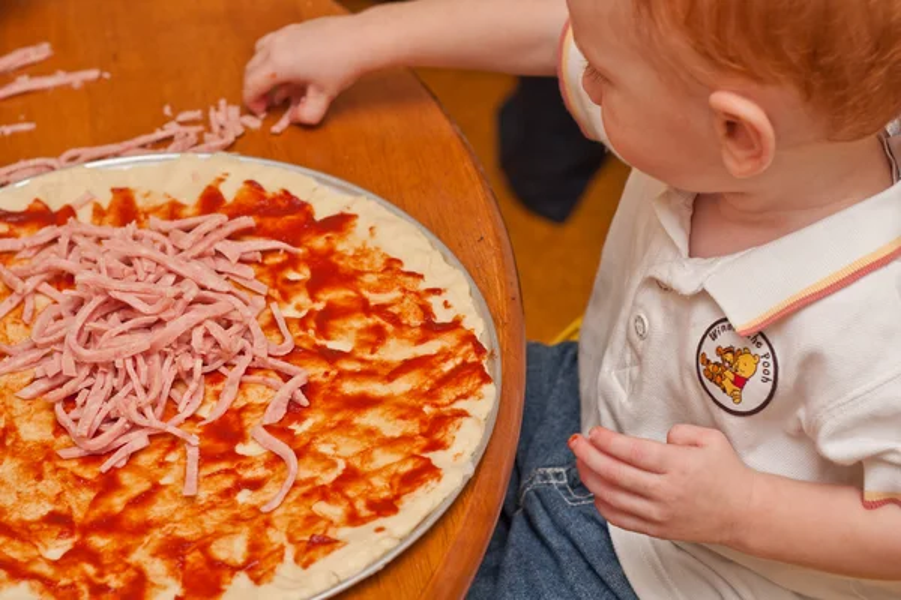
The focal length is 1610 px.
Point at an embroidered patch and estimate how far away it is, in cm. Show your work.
Location: (738, 369)
Edges: (709, 327), (763, 408)
Size in pixels = sqrt((763 - 709)^2 + (408 - 327)^2) = 97 px
True size: about 5.3 cm
Distance = focal length * true size / size in pixels = 1610 * 5.3 / 97 = 88.0 cm
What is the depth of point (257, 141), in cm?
101.9
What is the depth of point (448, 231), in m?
0.955
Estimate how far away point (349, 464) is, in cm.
83.6
